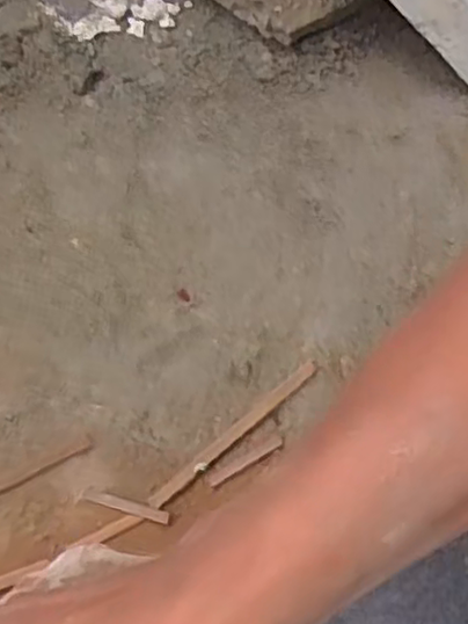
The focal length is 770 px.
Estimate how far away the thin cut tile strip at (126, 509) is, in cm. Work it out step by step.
Opposite edges: (84, 493), (170, 520)
Actual span ≈ 5.2 cm
Span in the image = √((170 − 84)² + (520 − 493)²) = 90 px
Distance = focal length × actual span / span in the image = 770 × 5.2 / 90 = 44.5 cm
